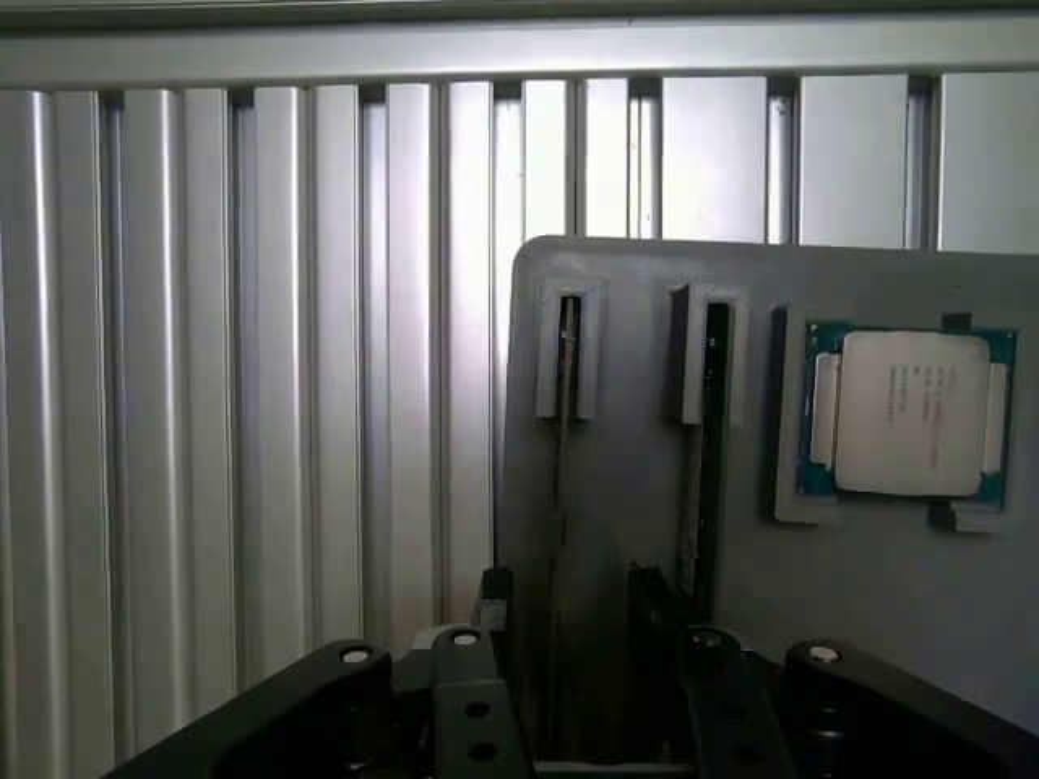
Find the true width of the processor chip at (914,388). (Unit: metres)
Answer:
It measures about 0.038m.
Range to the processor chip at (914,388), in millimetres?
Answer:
163mm, roughly.
